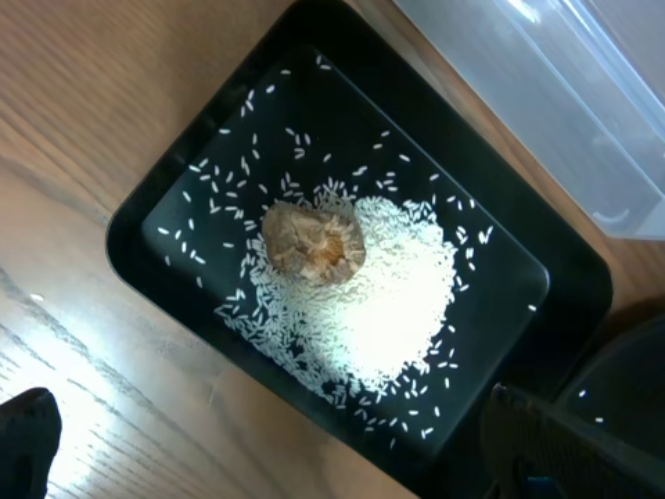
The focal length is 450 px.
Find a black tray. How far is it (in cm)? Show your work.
Pixel: (349, 94)
Edges: (200, 115), (549, 395)
Apparent size = sqrt((549 - 200)^2 + (395 - 115)^2) = 447 px
Real size ≈ 29.0 cm
Distance from the camera = focal length * real size / apparent size = 450 * 29.0 / 447 = 29.2 cm
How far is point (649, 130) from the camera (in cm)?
23.0
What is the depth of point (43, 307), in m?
0.252
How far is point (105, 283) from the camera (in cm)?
25.8
